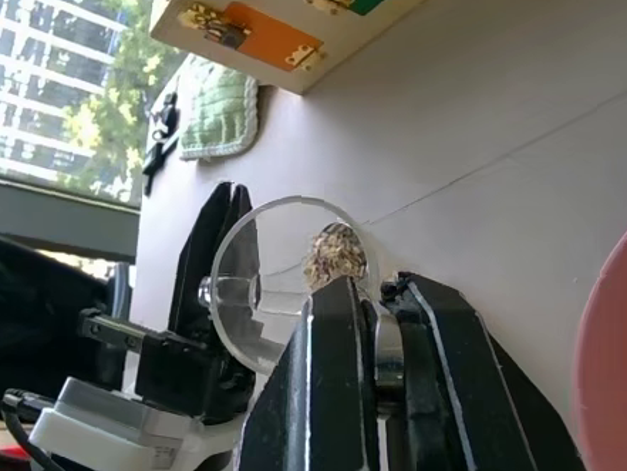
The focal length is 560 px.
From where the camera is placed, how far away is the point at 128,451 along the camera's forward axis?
0.192 meters

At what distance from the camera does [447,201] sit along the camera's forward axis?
0.983 ft

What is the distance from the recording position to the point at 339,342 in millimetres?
71

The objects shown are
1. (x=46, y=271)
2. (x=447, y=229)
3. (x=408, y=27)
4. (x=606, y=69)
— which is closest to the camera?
(x=606, y=69)

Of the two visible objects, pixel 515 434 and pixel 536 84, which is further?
pixel 536 84

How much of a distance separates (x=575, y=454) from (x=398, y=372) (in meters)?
0.022

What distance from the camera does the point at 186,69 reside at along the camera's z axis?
63.4 centimetres

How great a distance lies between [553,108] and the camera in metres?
0.254

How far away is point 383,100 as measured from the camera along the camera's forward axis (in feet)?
1.188

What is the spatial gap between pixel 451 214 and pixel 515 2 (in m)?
0.111

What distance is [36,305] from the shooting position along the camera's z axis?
82.3 cm

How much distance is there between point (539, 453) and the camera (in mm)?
59

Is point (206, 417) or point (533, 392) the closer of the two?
point (533, 392)

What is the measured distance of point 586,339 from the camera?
164 millimetres

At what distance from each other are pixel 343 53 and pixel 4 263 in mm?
655

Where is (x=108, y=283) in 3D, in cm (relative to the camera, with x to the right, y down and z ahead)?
(-32.2, 7.7, 88.3)

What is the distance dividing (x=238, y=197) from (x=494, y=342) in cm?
19.9

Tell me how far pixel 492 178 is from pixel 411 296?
207 millimetres

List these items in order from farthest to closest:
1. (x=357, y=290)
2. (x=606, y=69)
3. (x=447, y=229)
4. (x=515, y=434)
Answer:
(x=447, y=229) → (x=606, y=69) → (x=357, y=290) → (x=515, y=434)

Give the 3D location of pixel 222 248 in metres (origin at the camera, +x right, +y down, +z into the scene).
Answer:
(-0.037, 0.006, 0.231)

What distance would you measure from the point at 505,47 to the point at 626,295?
0.535 feet

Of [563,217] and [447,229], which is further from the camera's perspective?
[447,229]

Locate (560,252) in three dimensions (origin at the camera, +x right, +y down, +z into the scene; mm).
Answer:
(106, 8, 237)
